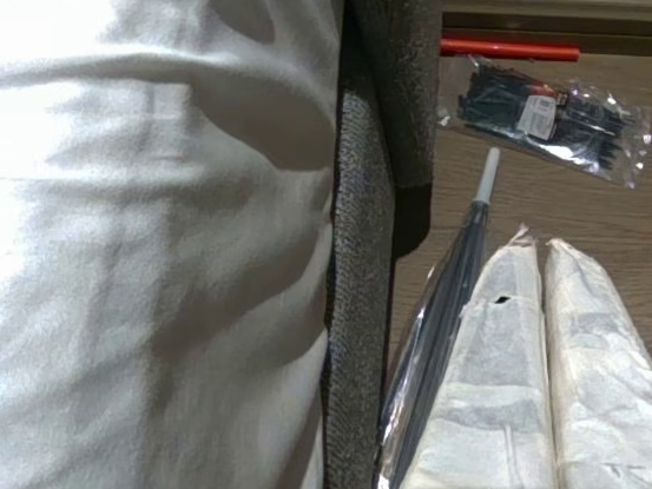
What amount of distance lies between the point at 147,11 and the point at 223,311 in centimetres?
9.9

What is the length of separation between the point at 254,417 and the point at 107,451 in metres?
0.09

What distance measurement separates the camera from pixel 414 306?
30.63 inches

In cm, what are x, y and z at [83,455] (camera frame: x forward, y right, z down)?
(20.6, -6.2, 5.5)

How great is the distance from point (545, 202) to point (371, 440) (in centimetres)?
36.0

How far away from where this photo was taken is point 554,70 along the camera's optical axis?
2.807 feet

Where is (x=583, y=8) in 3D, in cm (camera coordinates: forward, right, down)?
(81.1, 27.9, -25.8)

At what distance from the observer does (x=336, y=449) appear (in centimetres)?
44.2

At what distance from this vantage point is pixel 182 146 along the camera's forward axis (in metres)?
0.25

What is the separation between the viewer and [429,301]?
76.9cm

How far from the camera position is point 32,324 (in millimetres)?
206

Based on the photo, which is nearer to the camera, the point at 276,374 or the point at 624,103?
the point at 276,374

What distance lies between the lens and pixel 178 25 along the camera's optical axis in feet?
0.84

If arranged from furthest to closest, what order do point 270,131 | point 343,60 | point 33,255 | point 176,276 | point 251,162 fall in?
point 343,60 → point 270,131 → point 251,162 → point 176,276 → point 33,255

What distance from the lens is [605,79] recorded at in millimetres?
839

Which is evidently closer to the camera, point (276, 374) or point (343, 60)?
point (276, 374)

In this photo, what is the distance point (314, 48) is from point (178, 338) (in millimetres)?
203

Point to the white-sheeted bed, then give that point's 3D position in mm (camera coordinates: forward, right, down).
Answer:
(7, 258), at (208, -79, 4)
